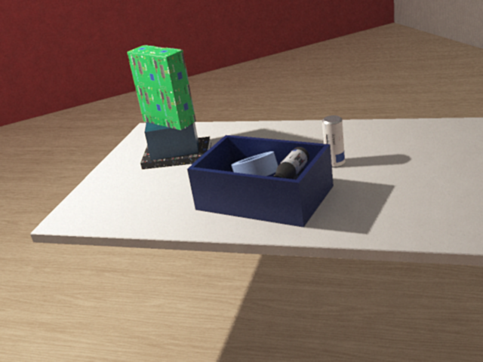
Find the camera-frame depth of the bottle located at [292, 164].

1.46 m

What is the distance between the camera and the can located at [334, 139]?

1.62 m

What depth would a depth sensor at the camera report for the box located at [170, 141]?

1.78 m

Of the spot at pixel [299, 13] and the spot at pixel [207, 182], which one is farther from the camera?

The spot at pixel [299, 13]

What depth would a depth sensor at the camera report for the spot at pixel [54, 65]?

4.49 m

